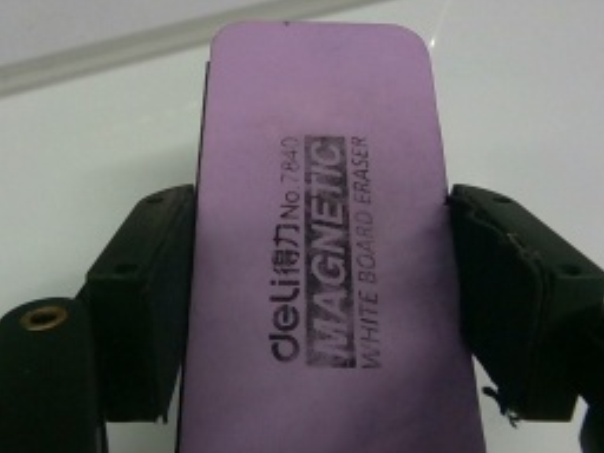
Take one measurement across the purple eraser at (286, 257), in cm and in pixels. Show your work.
Actual span ≈ 4.4 cm
Edge pixels: (197, 257), (451, 257)
Span in pixels = 451 - 197 = 254 px
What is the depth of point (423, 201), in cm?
9.2
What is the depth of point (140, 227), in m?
0.081
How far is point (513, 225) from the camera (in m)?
0.079
